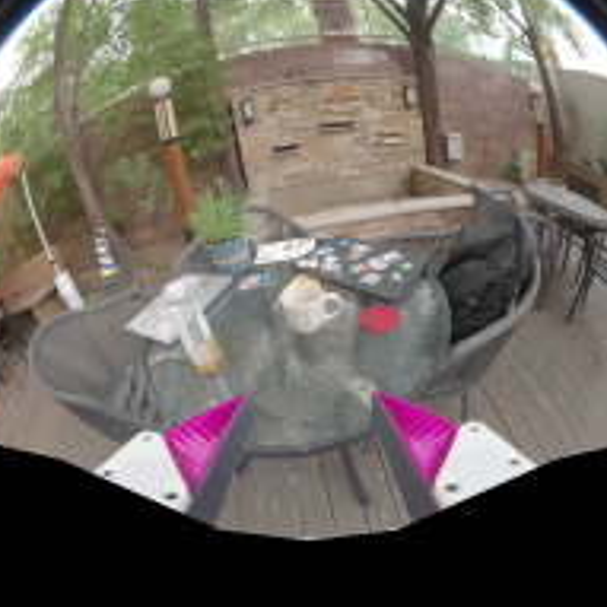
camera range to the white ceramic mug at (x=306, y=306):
1.8 ft
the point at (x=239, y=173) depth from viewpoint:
10.2 ft
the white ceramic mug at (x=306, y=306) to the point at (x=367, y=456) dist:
3.5 ft
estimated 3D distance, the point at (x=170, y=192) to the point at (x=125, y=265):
3.3 ft
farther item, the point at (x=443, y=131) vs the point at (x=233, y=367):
the point at (x=443, y=131)
